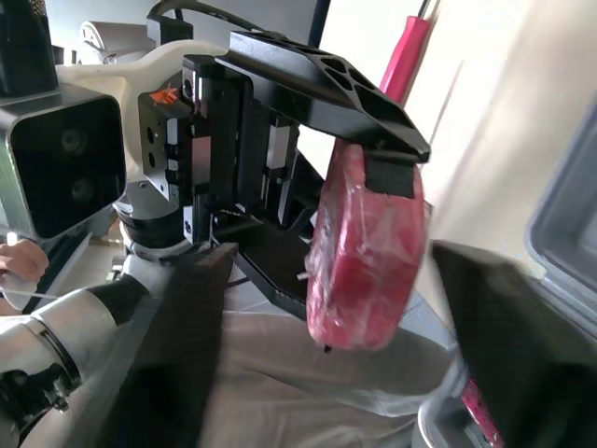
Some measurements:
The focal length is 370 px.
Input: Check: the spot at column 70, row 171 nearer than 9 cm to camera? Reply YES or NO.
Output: NO
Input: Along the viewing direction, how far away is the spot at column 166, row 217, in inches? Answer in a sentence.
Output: In camera coordinates, the spot at column 166, row 217 has a depth of 10.6 in.
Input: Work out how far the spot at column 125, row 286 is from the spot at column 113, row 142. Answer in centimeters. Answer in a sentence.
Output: The spot at column 125, row 286 and the spot at column 113, row 142 sit about 18.3 cm from each other.
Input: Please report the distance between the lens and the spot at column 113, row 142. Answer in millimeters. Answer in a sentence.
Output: From where the picture was taken, the spot at column 113, row 142 is about 137 mm away.
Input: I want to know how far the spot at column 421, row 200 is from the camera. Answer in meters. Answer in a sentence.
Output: Measured from the camera, the spot at column 421, row 200 is 0.079 m away.
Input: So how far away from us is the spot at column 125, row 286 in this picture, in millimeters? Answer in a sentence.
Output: The spot at column 125, row 286 lies at roughly 287 mm from the camera.
